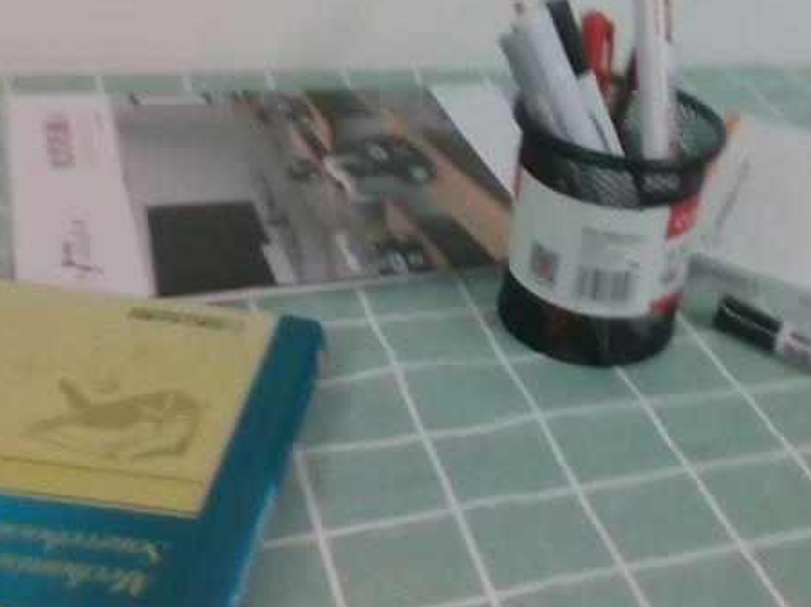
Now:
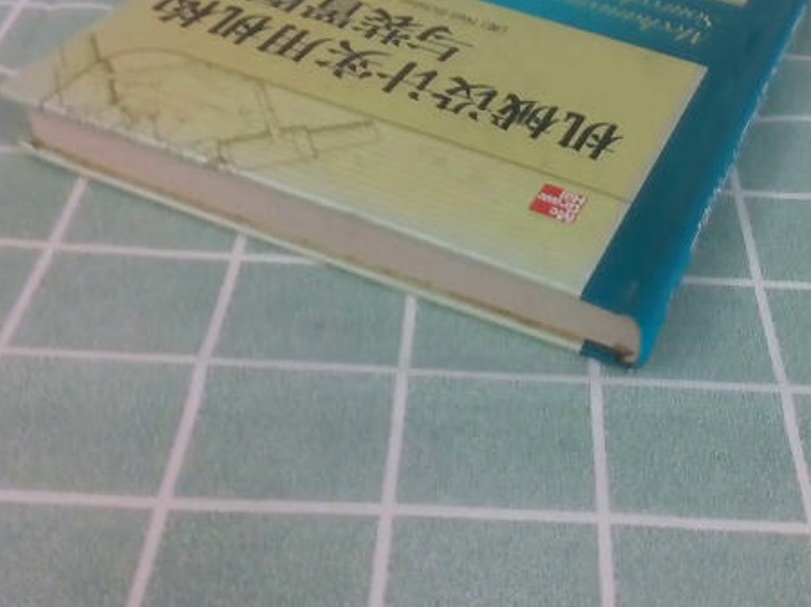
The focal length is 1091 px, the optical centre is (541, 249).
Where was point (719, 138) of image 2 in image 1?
out of view
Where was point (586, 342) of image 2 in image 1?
out of view
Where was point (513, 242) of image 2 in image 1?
out of view
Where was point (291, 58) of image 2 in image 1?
out of view
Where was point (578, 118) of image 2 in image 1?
out of view
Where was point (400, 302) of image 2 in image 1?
out of view
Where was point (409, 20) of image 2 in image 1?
out of view
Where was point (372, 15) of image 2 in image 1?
out of view
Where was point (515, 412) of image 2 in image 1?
out of view
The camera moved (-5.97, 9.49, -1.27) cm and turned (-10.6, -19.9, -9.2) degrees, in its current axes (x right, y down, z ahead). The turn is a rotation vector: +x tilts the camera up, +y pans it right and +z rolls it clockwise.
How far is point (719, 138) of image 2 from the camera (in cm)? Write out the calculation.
In image 1: out of view, so can't triangulate
Depth ≈ 32.4 cm
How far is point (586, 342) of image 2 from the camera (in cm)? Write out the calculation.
In image 1: out of view, so can't triangulate
Depth ≈ 28.3 cm
